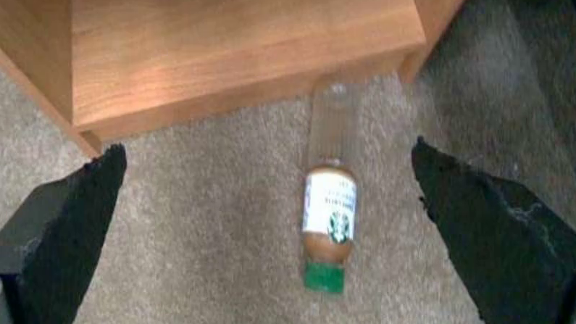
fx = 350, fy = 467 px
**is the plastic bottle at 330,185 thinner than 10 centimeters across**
yes

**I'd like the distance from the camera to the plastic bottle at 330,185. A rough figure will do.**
about 0.36 meters

